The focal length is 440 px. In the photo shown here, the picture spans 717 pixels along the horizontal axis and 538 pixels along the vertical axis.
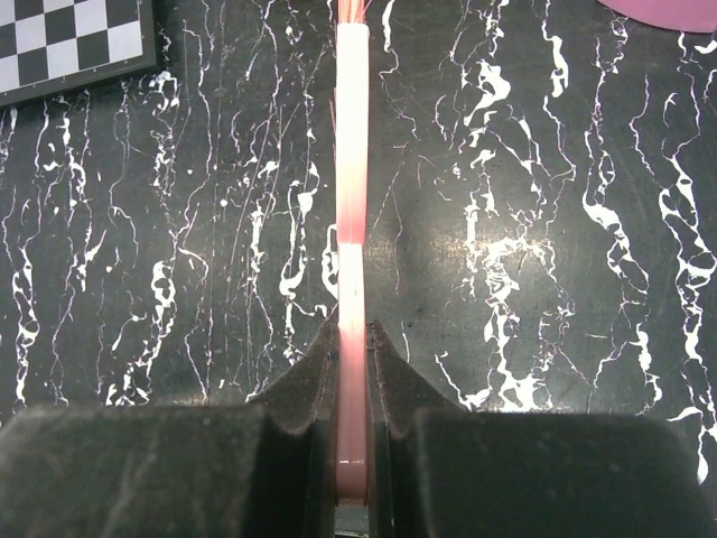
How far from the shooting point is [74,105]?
0.453 metres

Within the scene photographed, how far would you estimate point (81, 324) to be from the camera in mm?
432

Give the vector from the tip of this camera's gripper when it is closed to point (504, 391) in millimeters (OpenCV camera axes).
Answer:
(117, 74, 199)

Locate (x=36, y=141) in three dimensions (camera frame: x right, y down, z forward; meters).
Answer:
(-0.341, -0.139, 0.459)

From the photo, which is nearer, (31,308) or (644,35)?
(644,35)

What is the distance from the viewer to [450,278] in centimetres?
36.3

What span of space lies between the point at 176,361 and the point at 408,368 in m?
0.360

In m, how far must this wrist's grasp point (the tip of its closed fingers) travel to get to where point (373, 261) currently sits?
0.230

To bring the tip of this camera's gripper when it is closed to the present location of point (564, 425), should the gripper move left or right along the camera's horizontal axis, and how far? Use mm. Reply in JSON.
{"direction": "right", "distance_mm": 18}

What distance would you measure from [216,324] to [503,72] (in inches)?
13.14

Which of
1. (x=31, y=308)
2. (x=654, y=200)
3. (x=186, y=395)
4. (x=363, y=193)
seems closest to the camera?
(x=363, y=193)

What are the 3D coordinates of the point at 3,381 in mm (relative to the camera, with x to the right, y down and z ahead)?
(-364, 111, 445)

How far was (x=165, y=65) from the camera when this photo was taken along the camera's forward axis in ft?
1.426

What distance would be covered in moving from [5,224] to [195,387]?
27.9 centimetres

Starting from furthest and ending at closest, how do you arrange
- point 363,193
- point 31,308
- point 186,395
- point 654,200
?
1. point 31,308
2. point 186,395
3. point 654,200
4. point 363,193

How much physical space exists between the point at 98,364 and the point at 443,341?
33.1 cm

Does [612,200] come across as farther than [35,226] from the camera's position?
No

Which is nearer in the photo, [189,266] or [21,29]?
[189,266]

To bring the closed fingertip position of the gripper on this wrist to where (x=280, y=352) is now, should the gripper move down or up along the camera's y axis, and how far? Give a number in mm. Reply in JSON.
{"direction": "down", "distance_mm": 50}

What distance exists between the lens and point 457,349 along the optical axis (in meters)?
0.358

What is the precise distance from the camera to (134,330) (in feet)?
1.374

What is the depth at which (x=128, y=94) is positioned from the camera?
17.35 inches

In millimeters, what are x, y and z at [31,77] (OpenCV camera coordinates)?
(-331, -198, 440)

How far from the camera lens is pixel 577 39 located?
357mm

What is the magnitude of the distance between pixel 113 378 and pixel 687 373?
49.1cm

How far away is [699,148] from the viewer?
0.333 m

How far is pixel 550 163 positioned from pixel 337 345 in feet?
0.996
